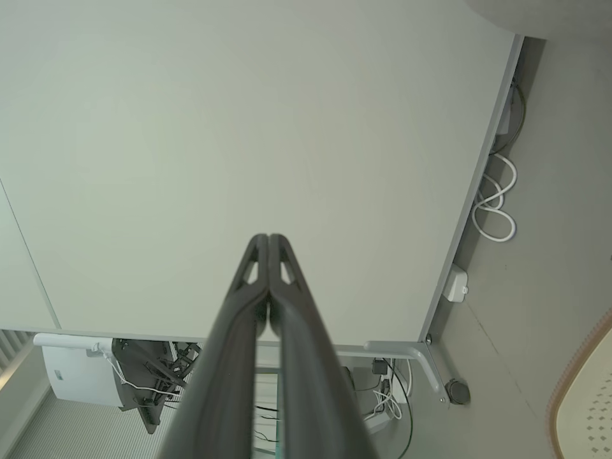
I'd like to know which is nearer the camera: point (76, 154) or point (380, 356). Point (76, 154).
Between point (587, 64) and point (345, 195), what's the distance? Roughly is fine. 488 mm.
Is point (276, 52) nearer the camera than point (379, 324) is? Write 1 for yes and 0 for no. 1
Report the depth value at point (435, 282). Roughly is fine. 919 mm.
